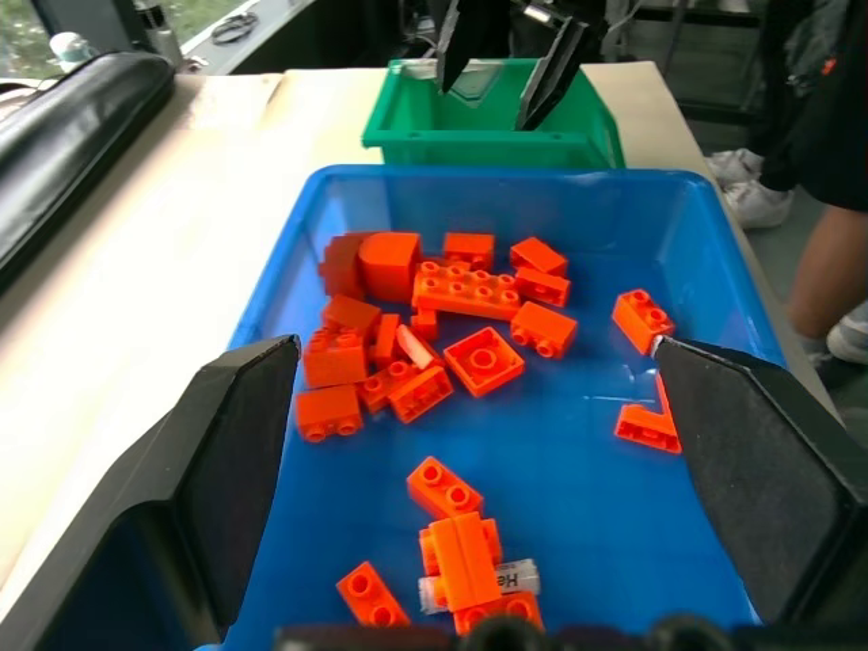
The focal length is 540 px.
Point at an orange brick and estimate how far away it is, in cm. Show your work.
Pixel: (444, 288)
Edges: (416, 284), (518, 298)
Apparent size = √((518 - 416)² + (298 - 284)²) = 103 px
Actual size ≈ 5.7 cm
Distance from the camera = focal length · actual size / apparent size = 540 · 5.7 / 103 = 29.9 cm
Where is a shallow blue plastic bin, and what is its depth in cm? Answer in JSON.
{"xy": [594, 505], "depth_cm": 23.2}
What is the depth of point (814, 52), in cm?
88.4
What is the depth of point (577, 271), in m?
0.33
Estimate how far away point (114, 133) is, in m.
0.44
